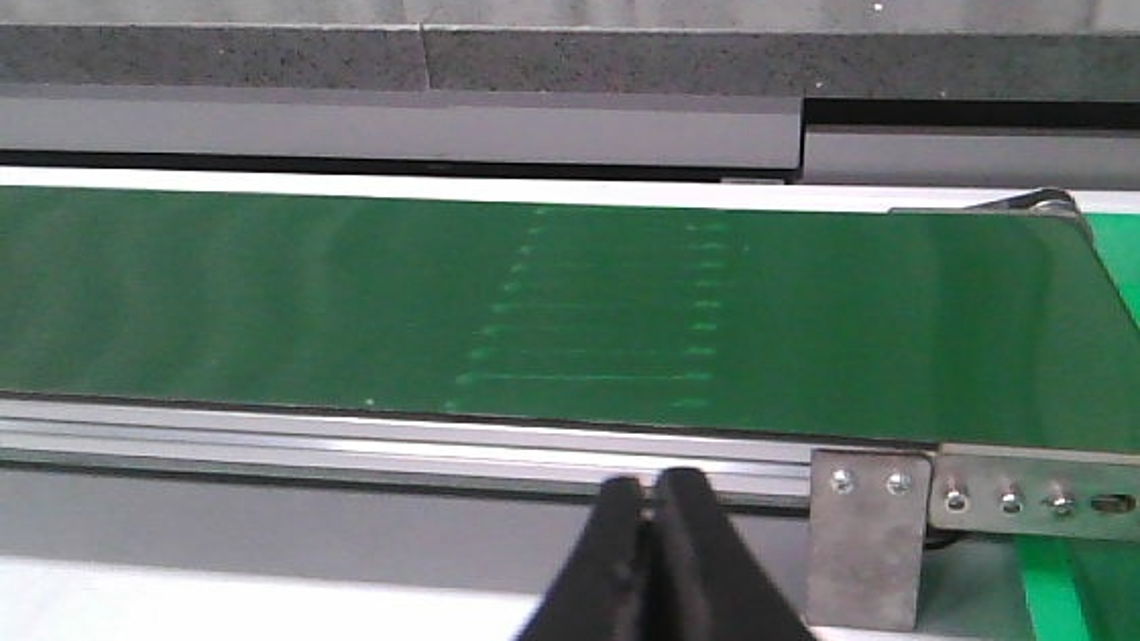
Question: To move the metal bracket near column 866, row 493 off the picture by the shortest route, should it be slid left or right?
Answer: Right

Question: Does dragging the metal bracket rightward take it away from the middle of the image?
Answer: Yes

